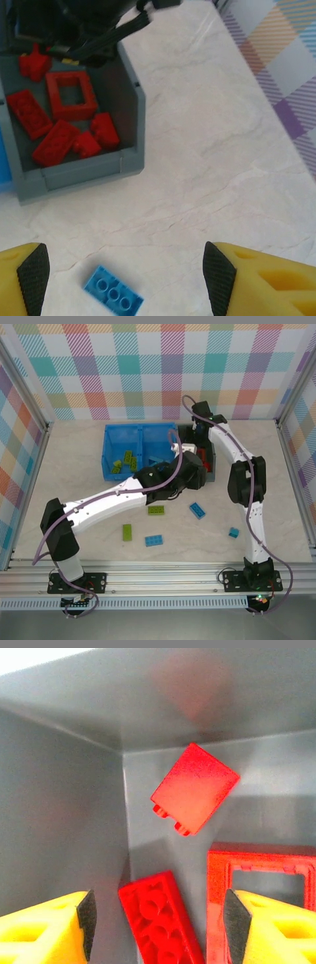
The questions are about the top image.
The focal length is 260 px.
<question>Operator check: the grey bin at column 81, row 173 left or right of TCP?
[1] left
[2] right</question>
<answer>[1]</answer>
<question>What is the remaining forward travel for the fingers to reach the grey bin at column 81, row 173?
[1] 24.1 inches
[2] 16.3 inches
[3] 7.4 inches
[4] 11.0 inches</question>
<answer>[3]</answer>
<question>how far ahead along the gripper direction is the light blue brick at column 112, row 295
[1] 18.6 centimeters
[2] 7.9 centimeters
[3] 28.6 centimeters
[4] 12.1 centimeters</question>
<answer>[4]</answer>
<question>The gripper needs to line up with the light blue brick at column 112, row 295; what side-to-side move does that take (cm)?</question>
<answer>Left: 1.3 centimeters.</answer>
